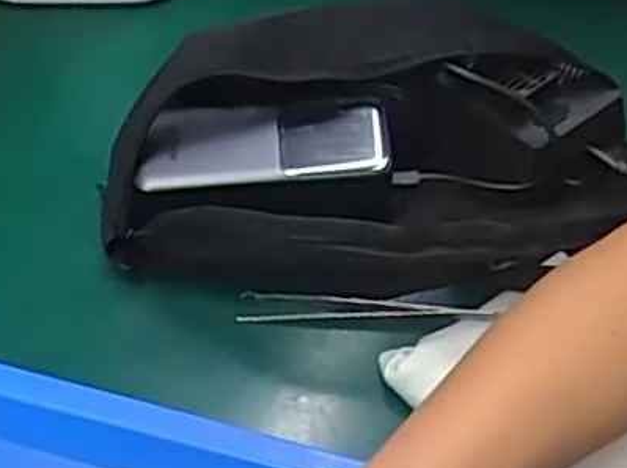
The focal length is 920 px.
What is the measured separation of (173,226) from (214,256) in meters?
0.027

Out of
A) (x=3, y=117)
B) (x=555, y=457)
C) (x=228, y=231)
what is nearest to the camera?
(x=555, y=457)

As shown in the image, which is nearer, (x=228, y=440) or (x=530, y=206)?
(x=228, y=440)

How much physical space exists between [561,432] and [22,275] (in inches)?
11.45

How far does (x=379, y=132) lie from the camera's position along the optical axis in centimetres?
47.4

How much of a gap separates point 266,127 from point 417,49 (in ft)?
0.288

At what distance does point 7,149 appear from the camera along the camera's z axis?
1.750 feet

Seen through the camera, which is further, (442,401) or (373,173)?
(373,173)

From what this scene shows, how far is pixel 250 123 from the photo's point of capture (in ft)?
1.593

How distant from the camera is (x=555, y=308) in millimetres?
389

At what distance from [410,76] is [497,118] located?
0.165 ft

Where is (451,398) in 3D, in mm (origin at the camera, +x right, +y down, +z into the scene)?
(56, 66, 367)

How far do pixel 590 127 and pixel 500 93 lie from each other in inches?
2.38

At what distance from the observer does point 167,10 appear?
61.3 centimetres

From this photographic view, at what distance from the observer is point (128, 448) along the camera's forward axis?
40.5cm

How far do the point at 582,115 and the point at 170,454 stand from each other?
0.270 meters

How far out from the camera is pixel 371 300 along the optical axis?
466 mm

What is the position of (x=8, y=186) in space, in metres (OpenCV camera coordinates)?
(-0.168, -0.026, 0.511)

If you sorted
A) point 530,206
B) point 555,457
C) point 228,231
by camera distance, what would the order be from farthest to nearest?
1. point 530,206
2. point 228,231
3. point 555,457

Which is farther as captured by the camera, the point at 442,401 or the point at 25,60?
the point at 25,60

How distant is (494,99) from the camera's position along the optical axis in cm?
47.6

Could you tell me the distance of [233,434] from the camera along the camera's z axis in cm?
39.7

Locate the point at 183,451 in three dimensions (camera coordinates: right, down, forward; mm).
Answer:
(-57, 95, 398)
